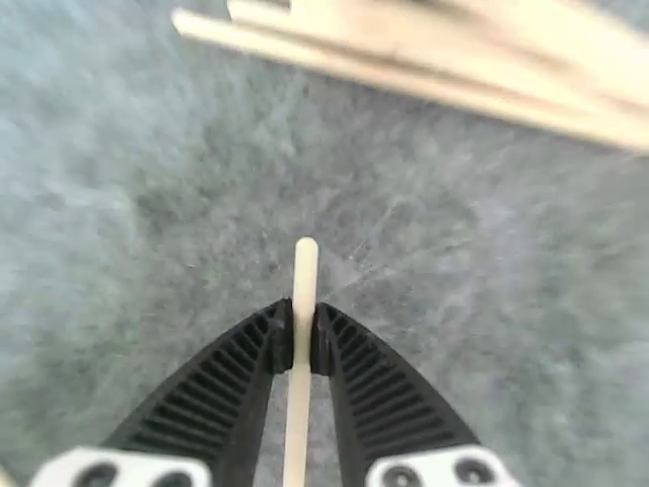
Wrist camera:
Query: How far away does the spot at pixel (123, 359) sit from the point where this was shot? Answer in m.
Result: That's 0.155 meters.
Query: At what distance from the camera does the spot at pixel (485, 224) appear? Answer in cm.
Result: Roughly 15.9 centimeters.
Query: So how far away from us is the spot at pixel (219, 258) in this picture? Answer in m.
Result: It's 0.155 meters away.
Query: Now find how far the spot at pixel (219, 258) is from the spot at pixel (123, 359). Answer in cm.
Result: Around 4.7 centimeters.
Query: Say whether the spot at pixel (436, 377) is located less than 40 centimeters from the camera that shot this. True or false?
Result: true
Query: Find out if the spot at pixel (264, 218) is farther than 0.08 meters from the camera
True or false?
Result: true
